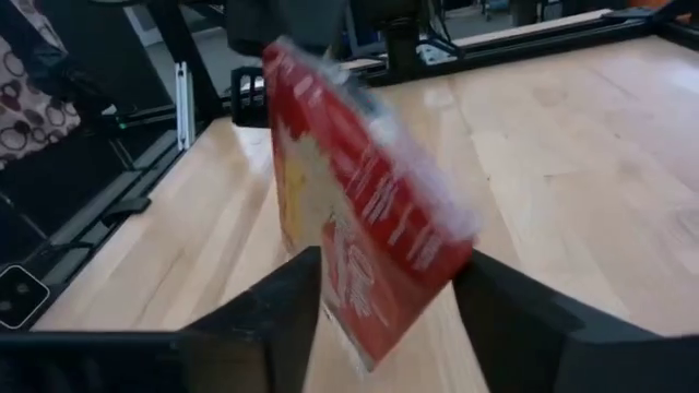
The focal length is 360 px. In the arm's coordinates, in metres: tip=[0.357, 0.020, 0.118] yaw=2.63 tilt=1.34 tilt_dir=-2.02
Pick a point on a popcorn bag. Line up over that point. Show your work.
Popcorn bag: at (367, 206)
Where the gripper would land: (384, 258)
Offset right in the image: about -0.002 m
Offset up in the image: about 0.005 m
Image right, in the arm's axes = (cos(yaw), sin(yaw)) = (cos(2.63), sin(2.63)) = (-0.872, 0.490)
Image up, in the arm's axes = (-sin(yaw), cos(yaw)) = (-0.490, -0.872)
Move = offset right * image right + offset up * image up = -0.002 * (-0.872, 0.490) + 0.005 * (-0.490, -0.872) = (-0.001, -0.005) m
New position = tip + move = (0.357, 0.020) + (-0.001, -0.005) = (0.356, 0.015) m
Length of the move = sqrt((-0.001)^2 + (-0.005)^2) = 0.005 m
Lined up already (within 0.02 m)? 0.005 < 0.02, so yes
